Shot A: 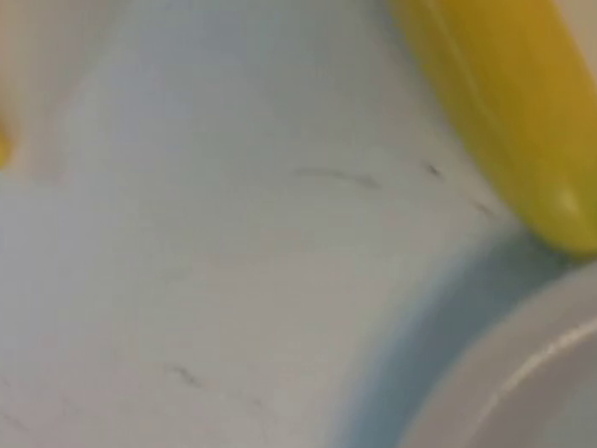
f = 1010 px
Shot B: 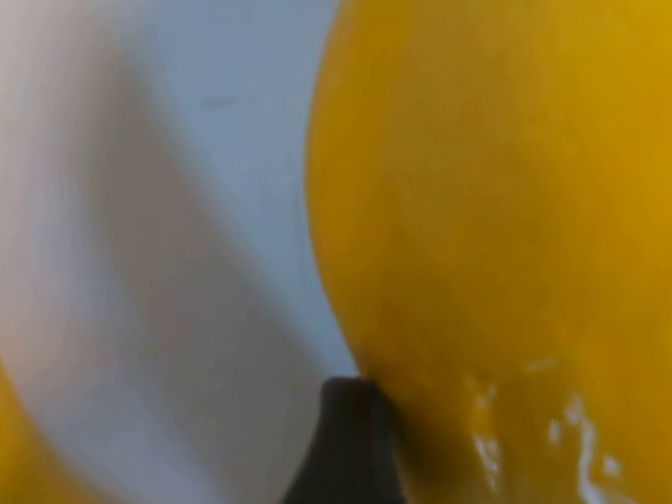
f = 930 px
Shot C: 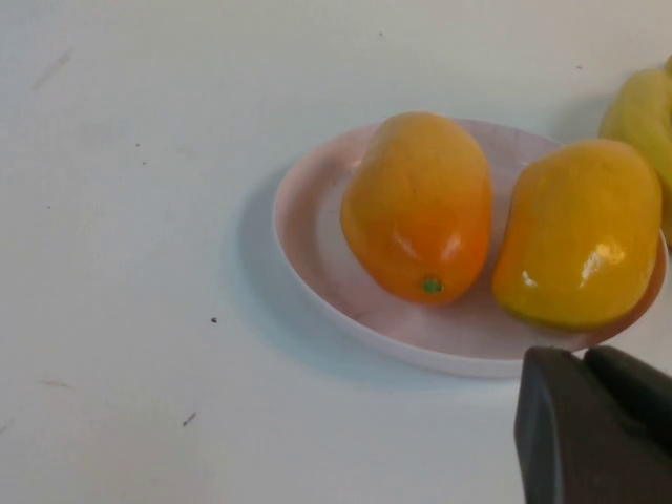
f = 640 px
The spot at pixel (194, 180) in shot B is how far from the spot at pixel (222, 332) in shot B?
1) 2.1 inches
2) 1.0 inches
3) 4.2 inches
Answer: 2)
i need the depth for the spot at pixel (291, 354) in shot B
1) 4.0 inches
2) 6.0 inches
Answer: 2)
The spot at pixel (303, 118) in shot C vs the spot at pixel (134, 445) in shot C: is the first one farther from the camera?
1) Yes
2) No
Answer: 1)
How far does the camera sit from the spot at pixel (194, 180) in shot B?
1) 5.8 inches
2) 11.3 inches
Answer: 1)
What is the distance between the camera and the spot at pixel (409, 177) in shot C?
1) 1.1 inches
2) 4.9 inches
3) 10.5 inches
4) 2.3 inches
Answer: 3)
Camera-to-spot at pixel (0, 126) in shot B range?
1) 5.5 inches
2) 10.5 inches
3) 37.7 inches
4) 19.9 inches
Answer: 1)
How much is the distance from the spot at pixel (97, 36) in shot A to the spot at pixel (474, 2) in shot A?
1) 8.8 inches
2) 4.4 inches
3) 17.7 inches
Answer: 2)
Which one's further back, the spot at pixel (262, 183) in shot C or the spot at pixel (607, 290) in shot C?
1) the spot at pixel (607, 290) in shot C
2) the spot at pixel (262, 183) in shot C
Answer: 2)
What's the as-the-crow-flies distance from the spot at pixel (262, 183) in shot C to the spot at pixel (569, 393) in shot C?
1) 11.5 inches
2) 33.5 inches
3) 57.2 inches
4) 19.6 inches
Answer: 1)
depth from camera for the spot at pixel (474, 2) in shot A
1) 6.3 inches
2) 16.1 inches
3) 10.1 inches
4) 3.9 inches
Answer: 3)
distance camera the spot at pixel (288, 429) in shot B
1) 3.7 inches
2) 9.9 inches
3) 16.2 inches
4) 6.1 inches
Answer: 4)
